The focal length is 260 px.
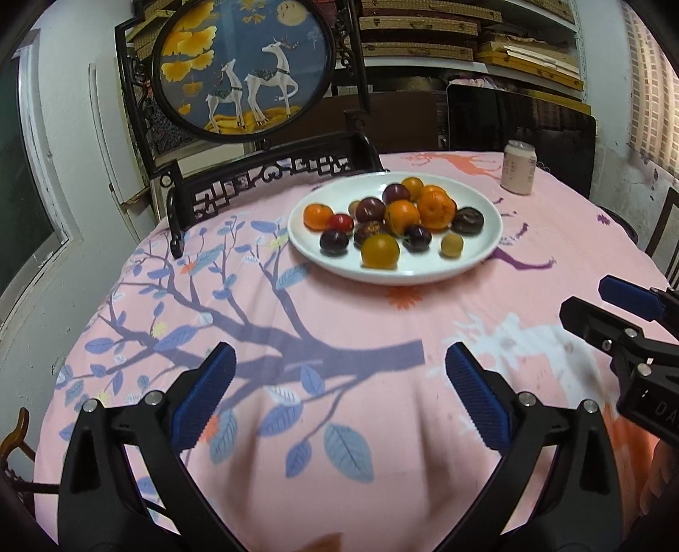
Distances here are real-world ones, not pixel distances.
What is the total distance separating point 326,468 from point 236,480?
0.061 m

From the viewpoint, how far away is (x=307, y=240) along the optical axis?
0.988 feet

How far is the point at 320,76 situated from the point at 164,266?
0.404 metres

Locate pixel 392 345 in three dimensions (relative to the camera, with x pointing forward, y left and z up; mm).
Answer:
(195, -41, -59)

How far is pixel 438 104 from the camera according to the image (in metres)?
0.937

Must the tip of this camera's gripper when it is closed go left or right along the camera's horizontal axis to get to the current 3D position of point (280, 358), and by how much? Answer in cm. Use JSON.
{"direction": "left", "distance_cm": 4.6}

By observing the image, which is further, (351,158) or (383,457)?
(351,158)

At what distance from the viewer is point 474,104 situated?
2.772 ft

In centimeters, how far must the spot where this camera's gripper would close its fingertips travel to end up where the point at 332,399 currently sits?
6.6

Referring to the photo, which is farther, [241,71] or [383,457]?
[241,71]

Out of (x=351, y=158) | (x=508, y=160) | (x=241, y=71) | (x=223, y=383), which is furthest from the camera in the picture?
(x=351, y=158)

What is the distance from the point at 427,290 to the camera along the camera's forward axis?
0.234 meters

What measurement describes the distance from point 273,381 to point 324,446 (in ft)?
0.208

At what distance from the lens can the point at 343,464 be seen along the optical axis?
0.421ft

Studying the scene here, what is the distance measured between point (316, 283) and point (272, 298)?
0.150ft

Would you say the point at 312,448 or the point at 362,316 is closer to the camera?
the point at 312,448

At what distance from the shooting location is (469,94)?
0.822 meters

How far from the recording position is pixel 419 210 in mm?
285

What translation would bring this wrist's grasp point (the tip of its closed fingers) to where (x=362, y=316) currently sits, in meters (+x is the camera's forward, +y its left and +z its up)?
(0.091, -0.020, -0.006)

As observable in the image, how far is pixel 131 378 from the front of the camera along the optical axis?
183 mm

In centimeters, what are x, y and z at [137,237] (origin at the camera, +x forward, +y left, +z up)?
(106.6, 106.2, 16.7)

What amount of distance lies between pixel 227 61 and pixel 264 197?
0.261 metres

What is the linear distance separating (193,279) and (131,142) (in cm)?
130.9

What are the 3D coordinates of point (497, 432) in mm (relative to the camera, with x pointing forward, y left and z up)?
(59, -50, -52)

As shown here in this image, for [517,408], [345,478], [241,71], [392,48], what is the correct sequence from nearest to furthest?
[517,408]
[345,478]
[241,71]
[392,48]

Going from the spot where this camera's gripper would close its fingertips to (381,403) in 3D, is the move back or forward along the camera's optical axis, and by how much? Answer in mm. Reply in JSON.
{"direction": "forward", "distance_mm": 29}

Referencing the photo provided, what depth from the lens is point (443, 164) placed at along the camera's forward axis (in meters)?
0.502
